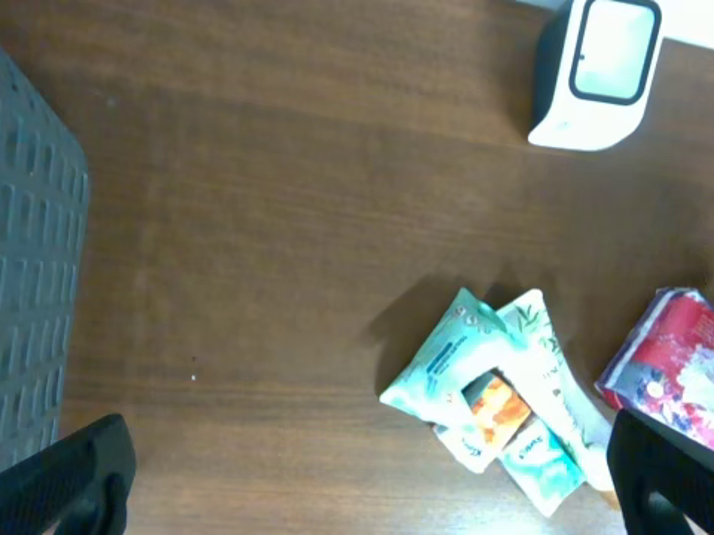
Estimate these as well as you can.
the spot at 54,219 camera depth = 318 millimetres.
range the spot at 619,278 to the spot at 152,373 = 448 millimetres.
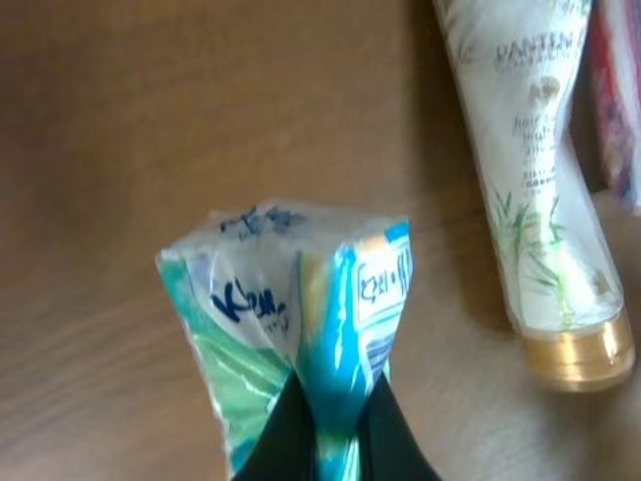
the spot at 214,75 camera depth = 179 millimetres.
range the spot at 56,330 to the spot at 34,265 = 29 millimetres.
